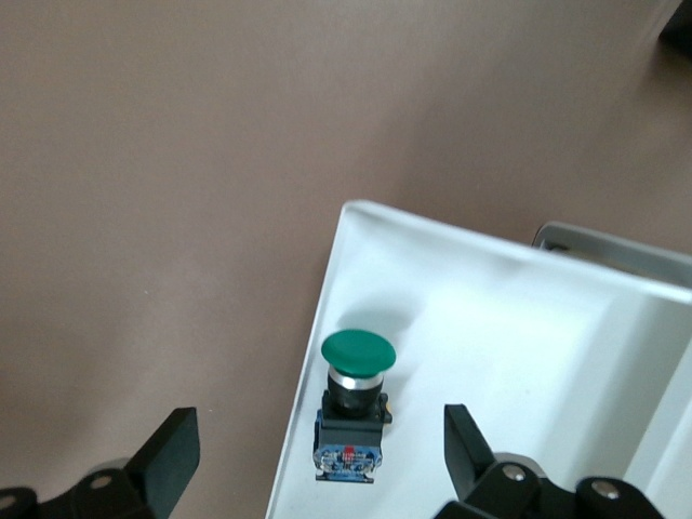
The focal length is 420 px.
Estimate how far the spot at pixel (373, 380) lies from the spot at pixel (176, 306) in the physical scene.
approximately 0.182 m

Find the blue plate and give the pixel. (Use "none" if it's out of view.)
none

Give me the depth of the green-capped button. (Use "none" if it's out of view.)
approximately 0.200 m

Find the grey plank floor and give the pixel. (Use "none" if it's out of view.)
none

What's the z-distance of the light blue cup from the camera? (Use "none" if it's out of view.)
none

